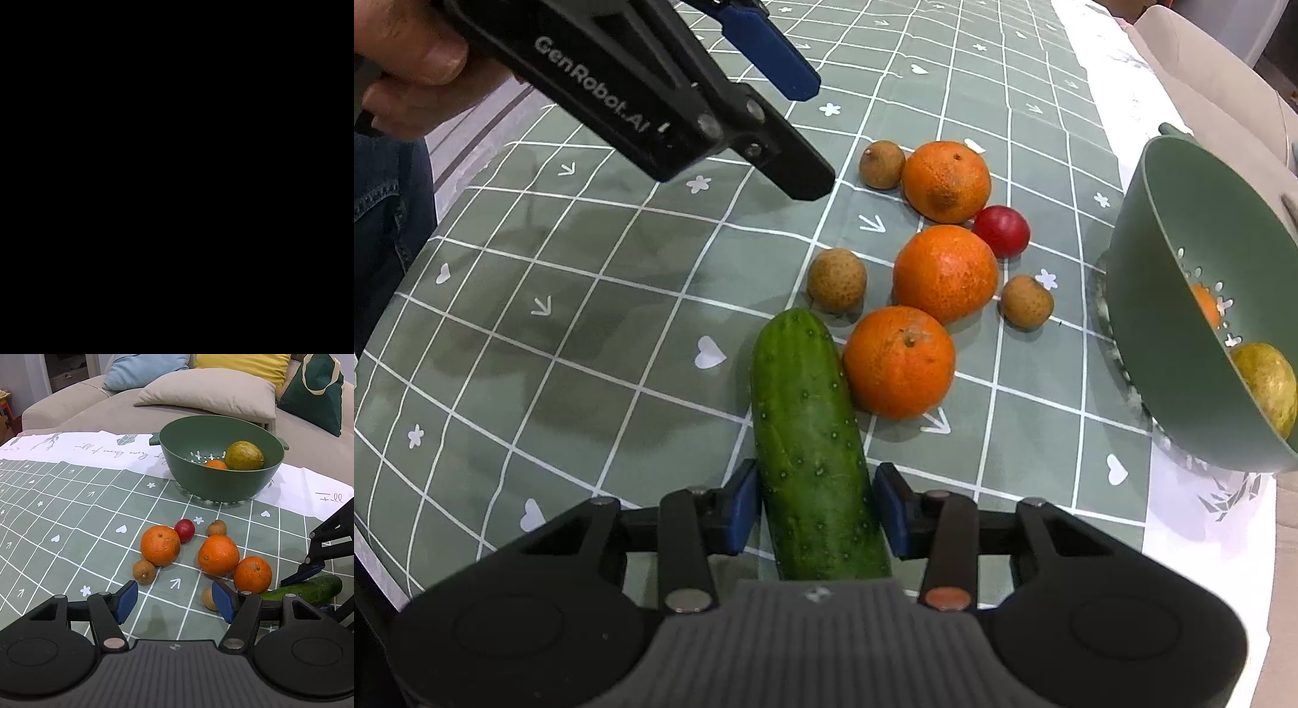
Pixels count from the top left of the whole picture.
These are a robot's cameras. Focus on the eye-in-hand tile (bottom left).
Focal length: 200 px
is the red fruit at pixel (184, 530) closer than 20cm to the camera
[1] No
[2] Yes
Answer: [1] No
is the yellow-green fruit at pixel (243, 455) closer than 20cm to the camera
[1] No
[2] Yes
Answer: [1] No
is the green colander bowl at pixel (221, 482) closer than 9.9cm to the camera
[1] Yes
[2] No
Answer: [2] No
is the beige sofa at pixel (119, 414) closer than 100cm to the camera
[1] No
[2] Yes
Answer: [2] Yes
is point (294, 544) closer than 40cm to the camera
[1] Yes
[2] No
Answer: [1] Yes
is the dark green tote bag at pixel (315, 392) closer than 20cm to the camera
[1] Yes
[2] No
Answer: [2] No
